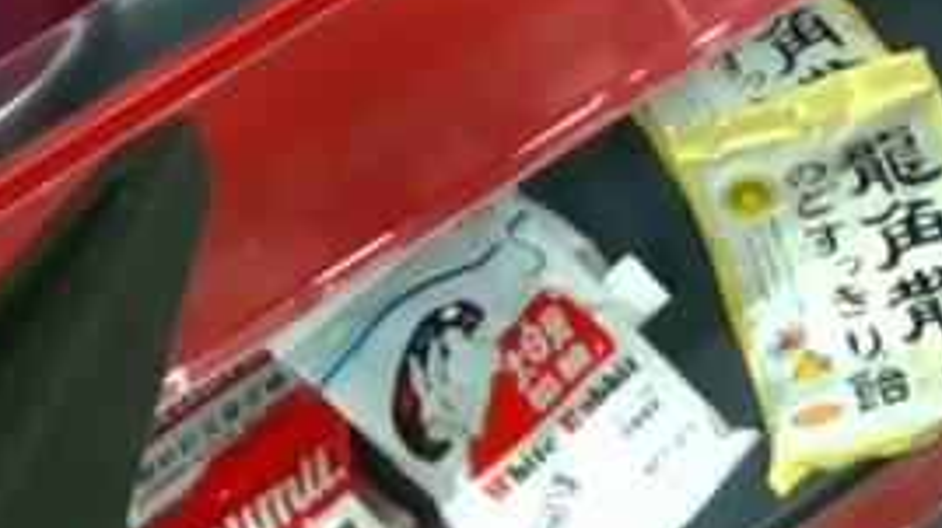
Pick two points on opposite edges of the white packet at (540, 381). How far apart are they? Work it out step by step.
True size ≈ 12.1 cm
Endpoints: (426, 492), (622, 302)
Size in pixels = √((622 - 426)² + (492 - 302)²) = 273 px
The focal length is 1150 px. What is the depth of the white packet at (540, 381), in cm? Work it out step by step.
Depth = focal length × true size / size in pixels = 1150 × 12.1 / 273 = 51.0 cm
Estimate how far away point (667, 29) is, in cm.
15.8
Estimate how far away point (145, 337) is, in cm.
10.6
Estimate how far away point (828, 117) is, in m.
0.56
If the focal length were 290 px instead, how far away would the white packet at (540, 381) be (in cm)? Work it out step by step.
Depth = focal length × true size / size in pixels = 290 × 12.1 / 273 = 12.9 cm
